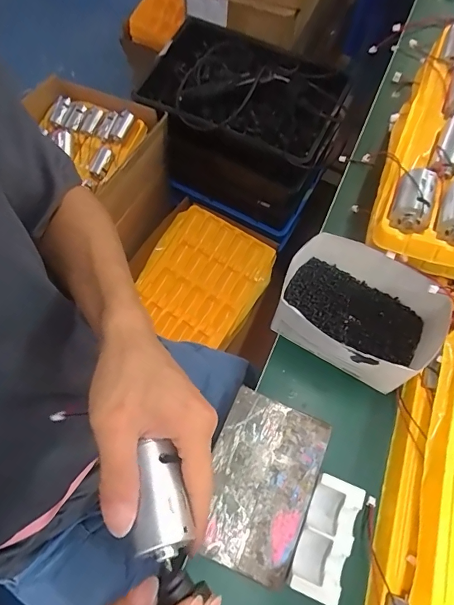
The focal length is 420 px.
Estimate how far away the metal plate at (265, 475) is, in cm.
38.4
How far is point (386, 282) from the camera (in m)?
0.389
